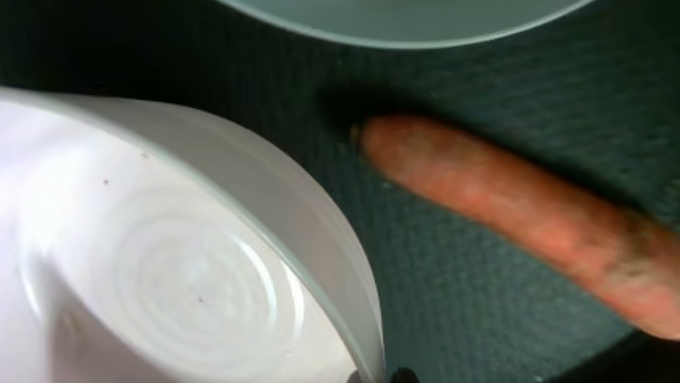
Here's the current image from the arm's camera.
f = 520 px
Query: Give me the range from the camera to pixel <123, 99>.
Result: ~136 mm
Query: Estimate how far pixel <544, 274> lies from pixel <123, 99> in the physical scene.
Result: ~139 mm
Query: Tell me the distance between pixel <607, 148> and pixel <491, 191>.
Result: ~51 mm
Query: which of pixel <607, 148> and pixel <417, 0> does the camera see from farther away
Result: pixel <607, 148>
